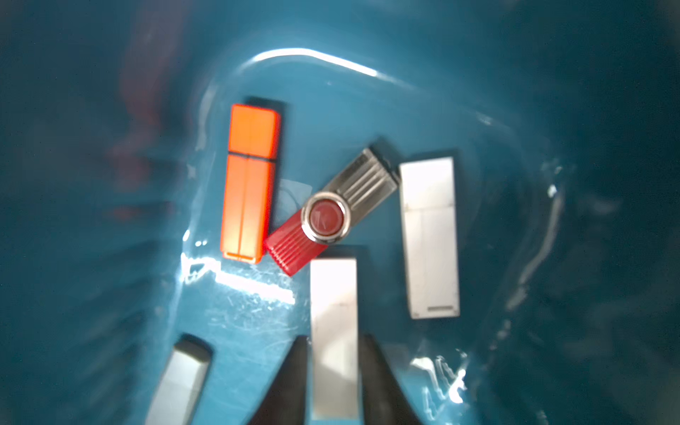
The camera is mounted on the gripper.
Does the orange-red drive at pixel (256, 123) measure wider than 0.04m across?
No

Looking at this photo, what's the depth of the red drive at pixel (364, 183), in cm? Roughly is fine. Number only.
8

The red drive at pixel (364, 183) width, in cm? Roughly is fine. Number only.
2

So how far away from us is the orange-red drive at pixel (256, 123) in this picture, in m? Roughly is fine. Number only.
0.08

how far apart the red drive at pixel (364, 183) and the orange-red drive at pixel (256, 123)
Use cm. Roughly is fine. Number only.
4

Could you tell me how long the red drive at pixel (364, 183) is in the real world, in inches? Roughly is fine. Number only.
2

